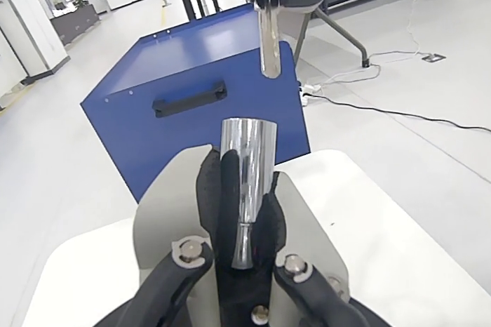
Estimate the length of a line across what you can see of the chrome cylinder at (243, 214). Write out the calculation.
Actual span ≈ 5.1 cm
Edges: (240, 269), (250, 118)
Span in the image = sqrt((250 - 240)^2 + (269 - 118)^2) = 151 px
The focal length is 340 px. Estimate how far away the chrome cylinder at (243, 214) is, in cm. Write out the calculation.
Distance = focal length * actual span / span in the image = 340 * 5.1 / 151 = 11.5 cm
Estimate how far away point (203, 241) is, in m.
0.089
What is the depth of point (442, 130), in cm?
165.0
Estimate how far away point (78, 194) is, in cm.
208.2
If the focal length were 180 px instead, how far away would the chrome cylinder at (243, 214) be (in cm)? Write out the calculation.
Distance = focal length * actual span / span in the image = 180 * 5.1 / 151 = 6.1 cm
